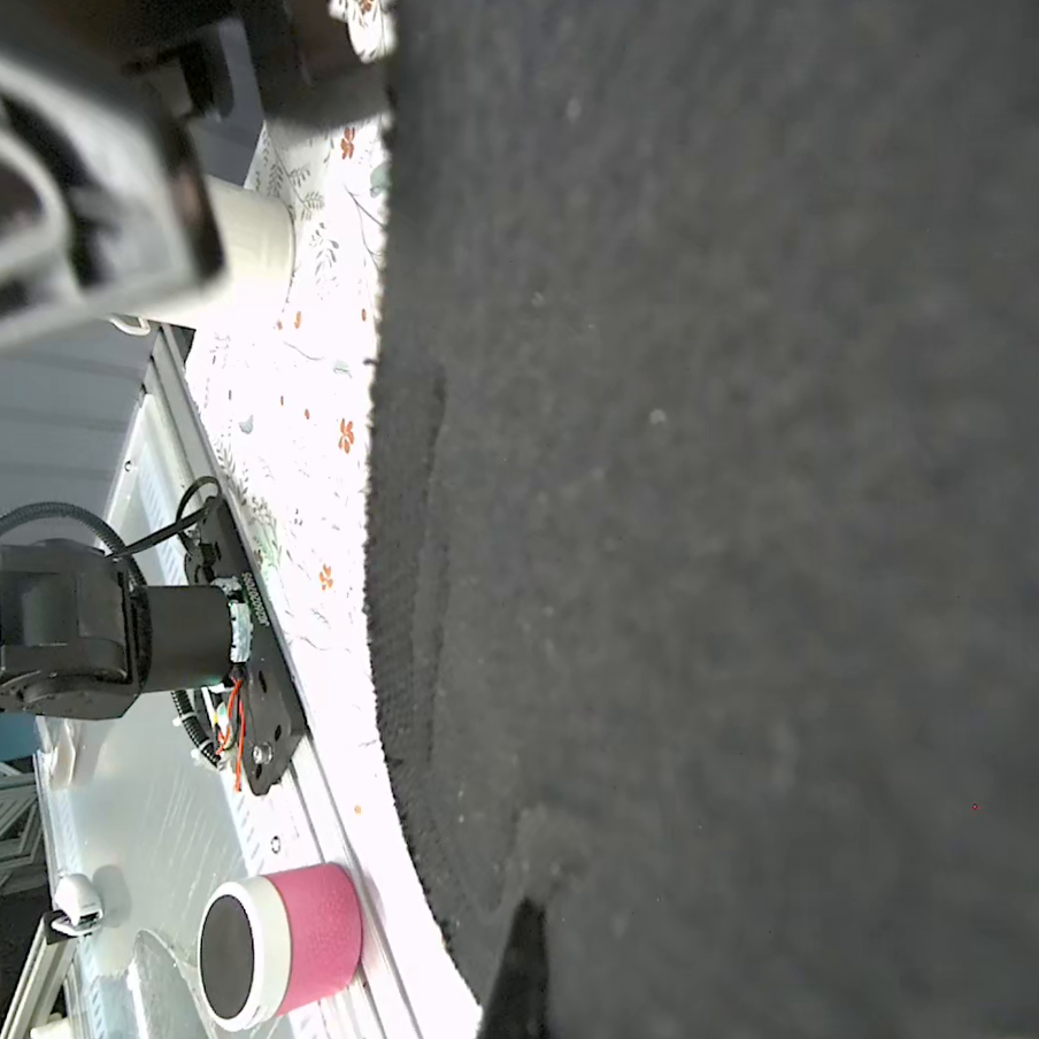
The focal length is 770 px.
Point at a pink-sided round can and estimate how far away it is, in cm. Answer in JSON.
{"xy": [282, 940], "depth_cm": 37.3}
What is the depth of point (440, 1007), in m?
0.355
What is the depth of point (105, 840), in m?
0.716
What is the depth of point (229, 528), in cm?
53.8
